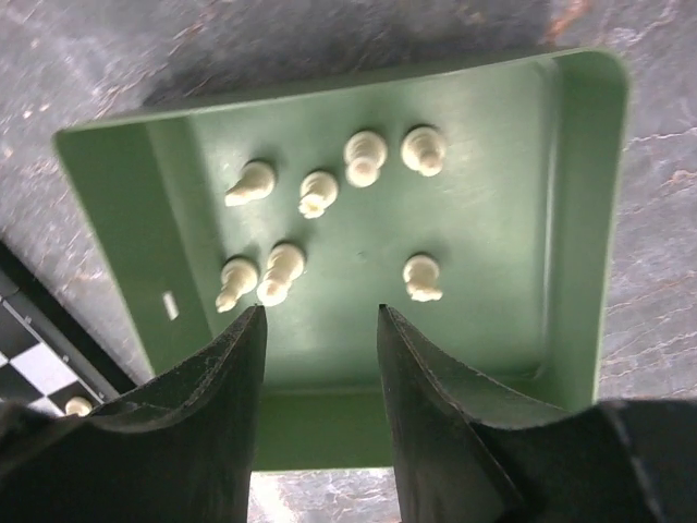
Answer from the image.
1. Identify the cream-white pawn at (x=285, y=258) and give its position relative to the camera as x, y, z in millimetres, using the axes x right, y down, z forward.
-21, -2, 242
